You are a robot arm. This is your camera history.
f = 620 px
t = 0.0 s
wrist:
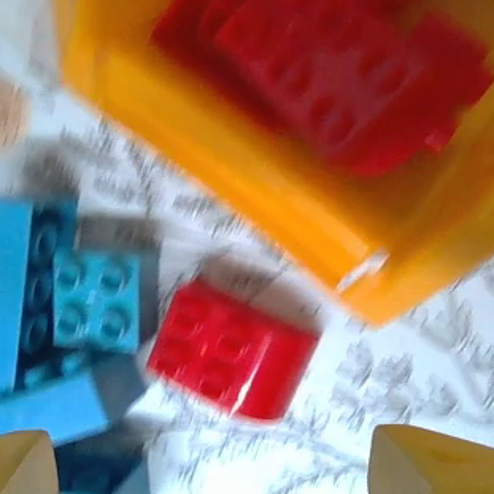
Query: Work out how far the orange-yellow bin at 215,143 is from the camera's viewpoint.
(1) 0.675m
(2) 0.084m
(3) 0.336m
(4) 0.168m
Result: (4)
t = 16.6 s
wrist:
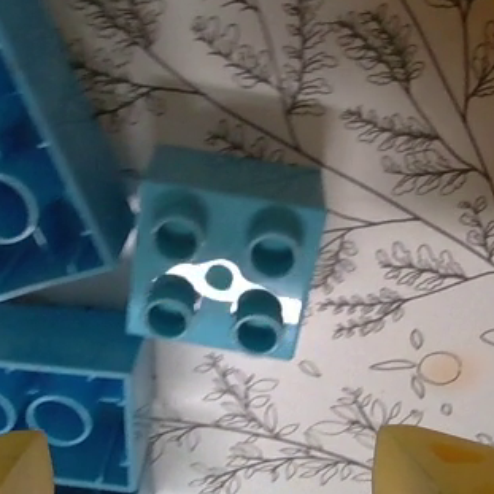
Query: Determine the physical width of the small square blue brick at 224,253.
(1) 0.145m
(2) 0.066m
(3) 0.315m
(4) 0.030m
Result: (4)
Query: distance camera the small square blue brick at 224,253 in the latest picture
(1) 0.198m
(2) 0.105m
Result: (2)
